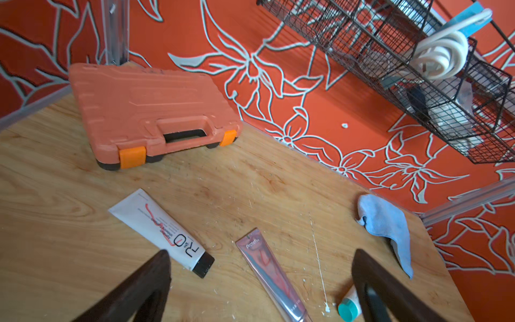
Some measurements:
- the black-capped tube L/R: left
- TCP to the black-capped tube along tool axis: 12.2 centimeters
